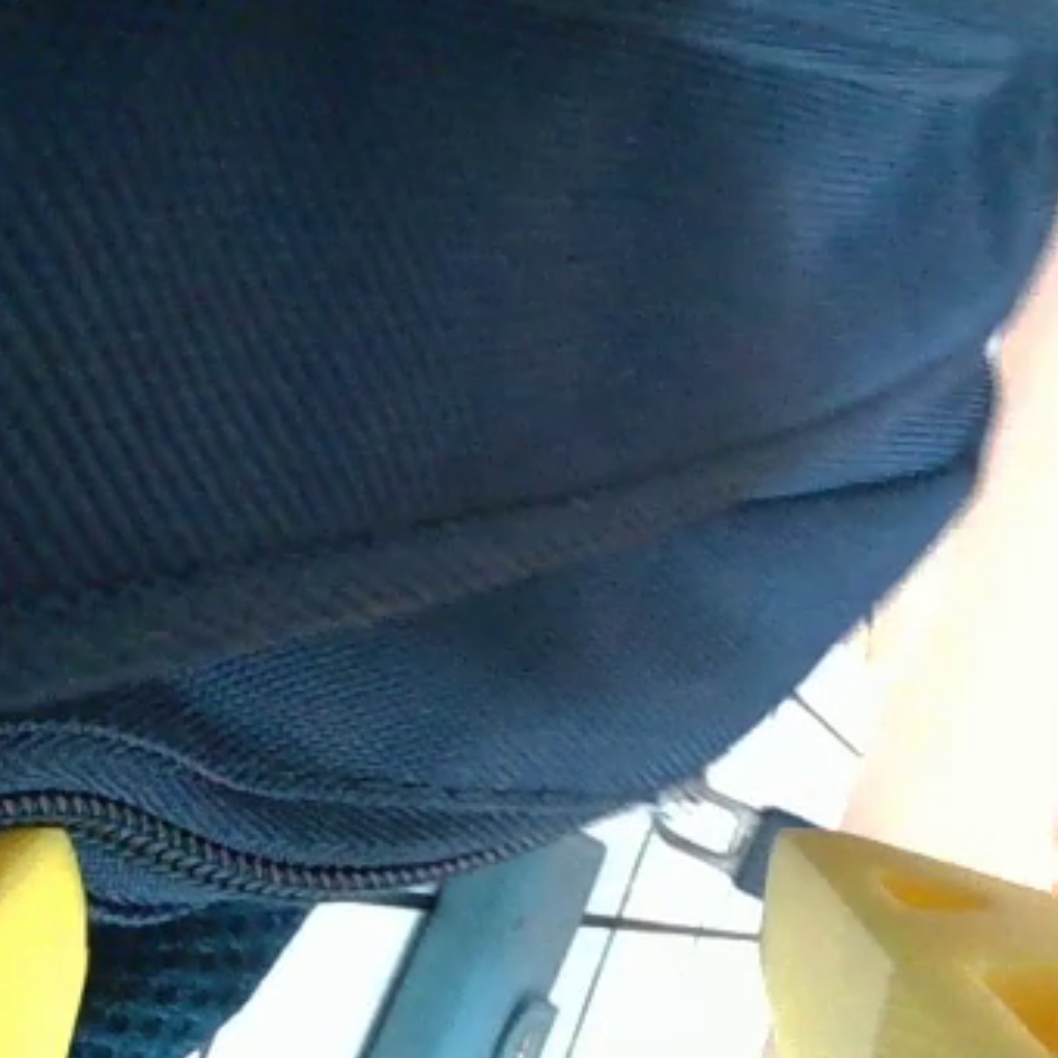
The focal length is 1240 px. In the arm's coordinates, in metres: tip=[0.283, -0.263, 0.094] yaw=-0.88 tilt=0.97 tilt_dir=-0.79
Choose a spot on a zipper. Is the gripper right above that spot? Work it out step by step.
Zipper: pixel (98, 819)
Going straight down, the gripper lands at: (285, 820)
Gap right in the image ≈ -0.012 m
Gap up in the image ≈ 0.005 m
Image right, in the arm's axes = (cos(yaw), sin(yaw)) = (cos(-0.88), sin(-0.88)) = (0.637, -0.771)
Image up, in the arm's axes = (-sin(yaw), cos(yaw)) = (0.771, 0.637)
Move = gap right × image right + gap up × image up = -0.012 × (0.637, -0.771) + 0.005 × (0.771, 0.637) = (-0.004, 0.012) m
New position = tip + move = (0.283, -0.263) + (-0.004, 0.012) = (0.279, -0.251) m
Length of the move = √((-0.004)² + 0.012²) = 0.013 m
Lined up (within 0.02 m)? 0.013 < 0.02, so yes
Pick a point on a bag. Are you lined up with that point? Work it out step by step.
Bag: pixel (222, 281)
Going straight down, the gripper lands at: (285, 820)
Gap right in the image ≈ -0.007 m
Gap up in the image ≈ 0.048 m
Image right, in the arm's axes = (cos(yaw), sin(yaw)) = (cos(-0.88), sin(-0.88)) = (0.637, -0.771)
Image up, in the arm's axes = (-sin(yaw), cos(yaw)) = (0.771, 0.637)
Move = gap right × image right + gap up × image up = -0.007 × (0.637, -0.771) + 0.048 × (0.771, 0.637) = (0.033, 0.036) m
New position = tip + move = (0.283, -0.263) + (0.033, 0.036) = (0.316, -0.227) m
Length of the move = √(0.033² + 0.036²) = 0.049 m
Lined up (within 0.02 m)? 0.049 ≥ 0.02, so no
